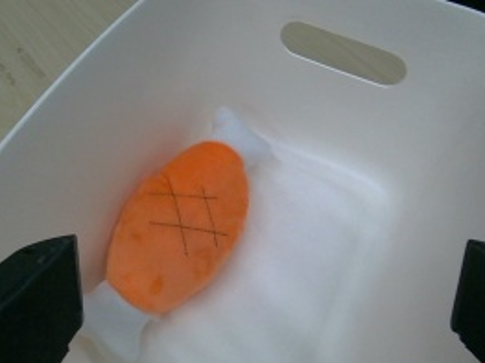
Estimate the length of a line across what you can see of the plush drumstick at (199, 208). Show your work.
Real span ≈ 18.1 cm
Edges: (83, 328), (264, 142)
Span in pixels = √((264 − 83)² + (328 − 142)²) = 260 px
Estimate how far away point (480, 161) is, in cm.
21.1
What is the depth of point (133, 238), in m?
0.24
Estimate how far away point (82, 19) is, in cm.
41.6
